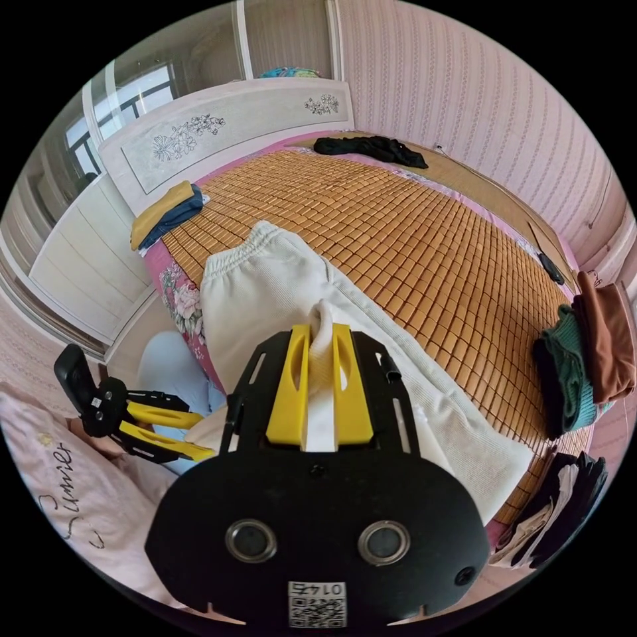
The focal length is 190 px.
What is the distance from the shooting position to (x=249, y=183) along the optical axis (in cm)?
61.4

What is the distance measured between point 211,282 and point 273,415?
12.19 inches

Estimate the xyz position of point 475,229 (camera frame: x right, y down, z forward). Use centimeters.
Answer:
(52.9, -33.2, 45.8)

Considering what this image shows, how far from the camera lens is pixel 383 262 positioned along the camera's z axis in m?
0.382

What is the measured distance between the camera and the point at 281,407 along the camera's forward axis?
0.068m

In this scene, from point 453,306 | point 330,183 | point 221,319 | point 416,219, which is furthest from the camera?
point 330,183

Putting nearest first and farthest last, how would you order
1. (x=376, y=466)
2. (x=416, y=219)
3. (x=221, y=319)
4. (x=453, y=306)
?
(x=376, y=466), (x=221, y=319), (x=453, y=306), (x=416, y=219)

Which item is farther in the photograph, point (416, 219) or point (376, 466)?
point (416, 219)

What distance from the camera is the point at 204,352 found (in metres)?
0.322

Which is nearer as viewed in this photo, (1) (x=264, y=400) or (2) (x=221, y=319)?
(1) (x=264, y=400)

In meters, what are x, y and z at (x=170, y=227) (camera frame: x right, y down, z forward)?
(-0.551, -0.359, 0.493)

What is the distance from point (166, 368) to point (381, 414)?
44.9cm

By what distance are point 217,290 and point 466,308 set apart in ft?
1.590

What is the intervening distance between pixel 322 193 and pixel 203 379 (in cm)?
64.5

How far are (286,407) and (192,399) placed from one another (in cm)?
41.9

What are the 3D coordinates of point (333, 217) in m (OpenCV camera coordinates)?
(0.032, -0.293, 0.459)

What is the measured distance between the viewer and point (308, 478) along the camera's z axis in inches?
1.67

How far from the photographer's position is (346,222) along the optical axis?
0.444 metres

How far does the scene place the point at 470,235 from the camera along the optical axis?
43.4cm

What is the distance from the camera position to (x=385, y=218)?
1.495ft

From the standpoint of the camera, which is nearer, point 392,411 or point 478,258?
point 392,411

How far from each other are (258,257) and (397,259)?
0.296m

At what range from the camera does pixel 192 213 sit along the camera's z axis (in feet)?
1.678
